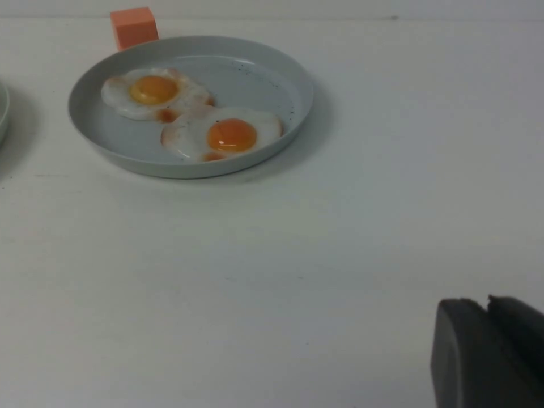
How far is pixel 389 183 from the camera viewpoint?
0.355m

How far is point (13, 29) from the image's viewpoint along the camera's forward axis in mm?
528

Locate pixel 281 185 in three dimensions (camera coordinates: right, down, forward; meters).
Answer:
(0.007, -0.013, 0.353)

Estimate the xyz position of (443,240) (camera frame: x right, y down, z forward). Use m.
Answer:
(0.106, 0.023, 0.316)

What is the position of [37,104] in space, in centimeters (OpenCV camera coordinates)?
(-19.3, -8.2, 42.7)

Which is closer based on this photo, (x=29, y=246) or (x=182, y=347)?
(x=182, y=347)

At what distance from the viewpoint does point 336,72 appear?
0.465m

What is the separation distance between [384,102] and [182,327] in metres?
0.260

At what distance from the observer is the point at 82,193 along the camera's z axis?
34.7cm

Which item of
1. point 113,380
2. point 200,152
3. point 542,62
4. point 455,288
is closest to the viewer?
point 113,380

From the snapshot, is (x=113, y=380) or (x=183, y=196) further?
(x=183, y=196)

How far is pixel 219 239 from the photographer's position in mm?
317

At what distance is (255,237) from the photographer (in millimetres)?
319

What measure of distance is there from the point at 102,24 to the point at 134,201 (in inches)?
11.05

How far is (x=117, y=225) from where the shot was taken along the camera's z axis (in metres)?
0.326

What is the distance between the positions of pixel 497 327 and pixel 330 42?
0.444 metres

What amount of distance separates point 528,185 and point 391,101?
0.130m

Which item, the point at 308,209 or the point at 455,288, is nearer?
the point at 455,288

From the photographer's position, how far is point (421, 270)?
0.299 metres

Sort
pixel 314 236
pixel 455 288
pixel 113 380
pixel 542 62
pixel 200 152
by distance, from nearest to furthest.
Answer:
pixel 113 380
pixel 455 288
pixel 314 236
pixel 200 152
pixel 542 62

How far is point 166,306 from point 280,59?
10.07 inches

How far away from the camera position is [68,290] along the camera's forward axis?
0.947 feet

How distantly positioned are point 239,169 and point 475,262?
164 millimetres
